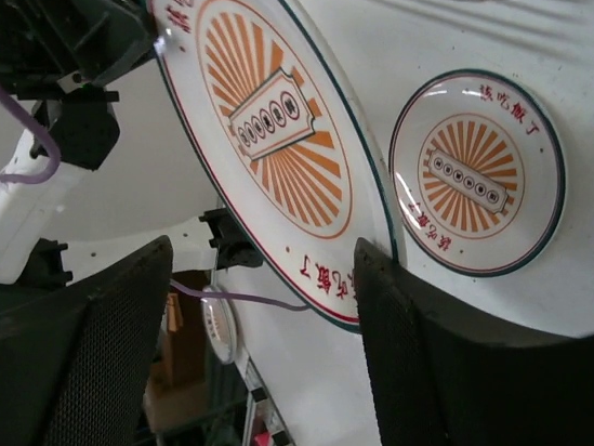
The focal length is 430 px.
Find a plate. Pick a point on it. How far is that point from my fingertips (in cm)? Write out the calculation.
Where the fingertips would meet: at (262, 245), depth ~ 14.9 cm
Plate: at (478, 170), depth ~ 36.2 cm
Forward = object depth - fingertip depth = 36.2 - 14.9 = 21.3 cm
Right of the fingertips ~ 17.7 cm
Down from the fingertips ~ -4.0 cm
Distance = sqrt(forward**2 + right**2 + down**2) = sqrt(21.3**2 + 17.7**2 + (-4.0)**2) = 28.0 cm
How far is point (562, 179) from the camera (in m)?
0.299
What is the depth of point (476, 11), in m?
0.350
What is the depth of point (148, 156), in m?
0.868
